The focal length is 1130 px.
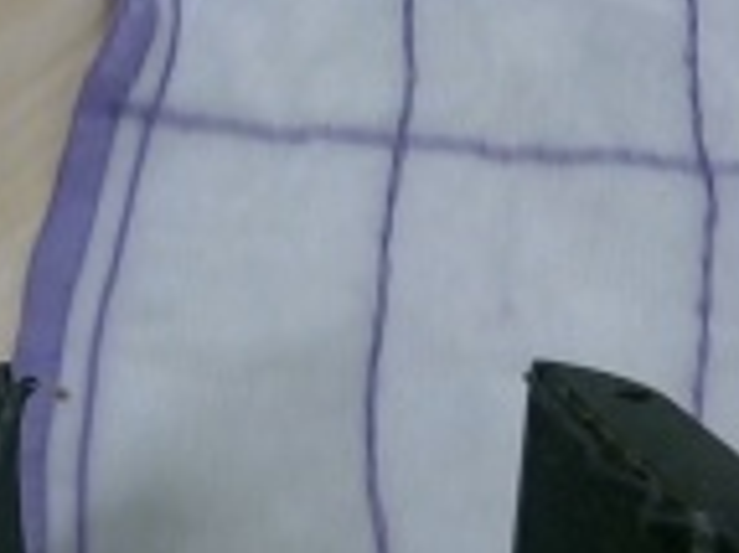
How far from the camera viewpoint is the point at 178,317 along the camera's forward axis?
0.479 ft

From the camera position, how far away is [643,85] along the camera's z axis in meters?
0.183

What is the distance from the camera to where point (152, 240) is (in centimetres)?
15.0

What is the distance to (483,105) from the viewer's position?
174 mm

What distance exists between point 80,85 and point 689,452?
10.4 cm

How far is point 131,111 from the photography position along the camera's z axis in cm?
15.8

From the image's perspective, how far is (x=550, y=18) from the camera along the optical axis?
0.185 metres

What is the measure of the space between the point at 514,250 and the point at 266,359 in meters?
0.040

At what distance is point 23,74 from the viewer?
0.156 m

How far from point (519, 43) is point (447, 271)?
42mm

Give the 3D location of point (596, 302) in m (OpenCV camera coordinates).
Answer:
(0.031, 0.004, 0.164)

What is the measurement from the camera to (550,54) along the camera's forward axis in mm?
181

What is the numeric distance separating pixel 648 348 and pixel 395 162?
0.044 m

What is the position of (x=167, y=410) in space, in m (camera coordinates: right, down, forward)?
(-0.026, 0.017, 0.140)

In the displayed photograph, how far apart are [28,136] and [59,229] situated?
15 millimetres

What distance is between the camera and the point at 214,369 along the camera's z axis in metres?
0.144

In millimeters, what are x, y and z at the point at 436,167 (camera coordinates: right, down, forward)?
(9, -15, 167)
